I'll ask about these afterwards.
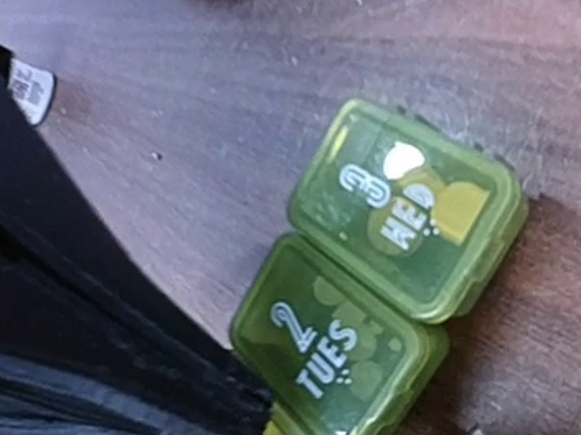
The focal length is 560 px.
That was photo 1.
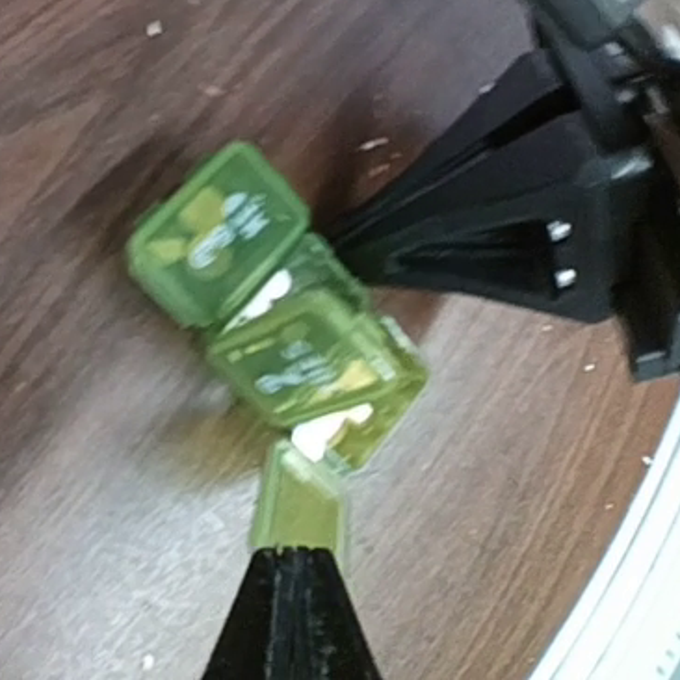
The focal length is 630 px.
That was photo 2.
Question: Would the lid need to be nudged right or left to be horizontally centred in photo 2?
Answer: Right

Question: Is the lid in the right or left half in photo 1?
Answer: Right

